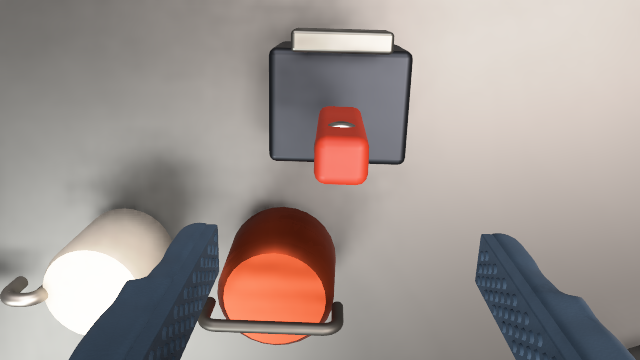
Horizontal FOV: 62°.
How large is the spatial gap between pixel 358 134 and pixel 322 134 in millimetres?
18

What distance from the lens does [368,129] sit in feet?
1.359

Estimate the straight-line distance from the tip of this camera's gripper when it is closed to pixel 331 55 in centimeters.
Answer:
25.9

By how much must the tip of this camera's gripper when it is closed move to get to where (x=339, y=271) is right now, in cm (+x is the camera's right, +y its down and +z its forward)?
(1.2, 7.3, 38.7)

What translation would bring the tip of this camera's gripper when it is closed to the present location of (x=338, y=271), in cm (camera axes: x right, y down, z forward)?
(1.1, 7.3, 38.7)

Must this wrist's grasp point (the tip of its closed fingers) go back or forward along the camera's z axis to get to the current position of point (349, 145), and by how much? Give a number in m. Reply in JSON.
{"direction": "forward", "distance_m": 0.097}

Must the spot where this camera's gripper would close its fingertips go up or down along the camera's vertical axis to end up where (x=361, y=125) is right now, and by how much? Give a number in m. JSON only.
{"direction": "up", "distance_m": 0.053}

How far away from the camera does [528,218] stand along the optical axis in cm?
53.0

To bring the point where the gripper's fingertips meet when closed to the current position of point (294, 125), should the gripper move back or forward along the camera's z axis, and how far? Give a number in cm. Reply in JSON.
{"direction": "forward", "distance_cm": 24.8}

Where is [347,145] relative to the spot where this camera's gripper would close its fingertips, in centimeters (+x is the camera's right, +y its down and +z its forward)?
(0.5, -4.0, 9.7)

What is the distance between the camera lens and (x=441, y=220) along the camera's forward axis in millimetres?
533

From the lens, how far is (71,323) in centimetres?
47.0

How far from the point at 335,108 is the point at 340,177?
0.276ft

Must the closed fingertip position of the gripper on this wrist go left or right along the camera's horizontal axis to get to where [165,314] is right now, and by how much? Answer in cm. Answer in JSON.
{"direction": "left", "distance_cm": 4.2}

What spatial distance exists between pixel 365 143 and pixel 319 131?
3.0 cm

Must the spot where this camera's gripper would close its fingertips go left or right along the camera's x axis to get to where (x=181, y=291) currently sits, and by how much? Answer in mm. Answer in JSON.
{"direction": "left", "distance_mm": 42}

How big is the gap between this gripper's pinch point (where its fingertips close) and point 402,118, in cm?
26.1

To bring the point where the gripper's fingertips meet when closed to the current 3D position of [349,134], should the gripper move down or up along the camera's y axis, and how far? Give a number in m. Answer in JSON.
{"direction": "up", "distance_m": 0.046}

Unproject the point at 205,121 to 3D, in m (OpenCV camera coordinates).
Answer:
(-0.110, -0.056, 0.507)

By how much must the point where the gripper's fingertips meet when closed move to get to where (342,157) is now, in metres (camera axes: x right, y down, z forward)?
(0.003, -0.034, 0.098)
